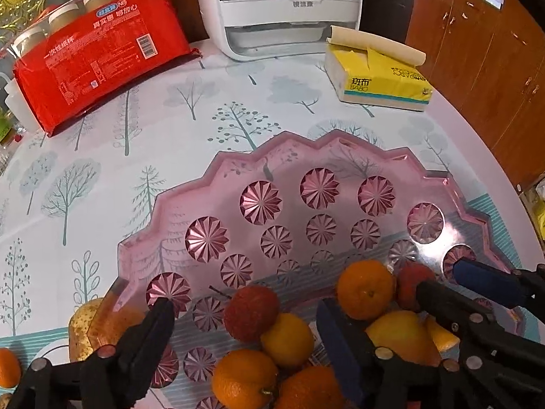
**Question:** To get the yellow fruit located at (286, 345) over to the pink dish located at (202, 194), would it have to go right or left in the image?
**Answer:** left

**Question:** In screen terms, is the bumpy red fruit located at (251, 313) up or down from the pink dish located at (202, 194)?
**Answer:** down

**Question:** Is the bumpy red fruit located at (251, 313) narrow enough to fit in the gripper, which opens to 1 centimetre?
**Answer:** no

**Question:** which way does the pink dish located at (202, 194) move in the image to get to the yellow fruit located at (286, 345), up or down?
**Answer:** down

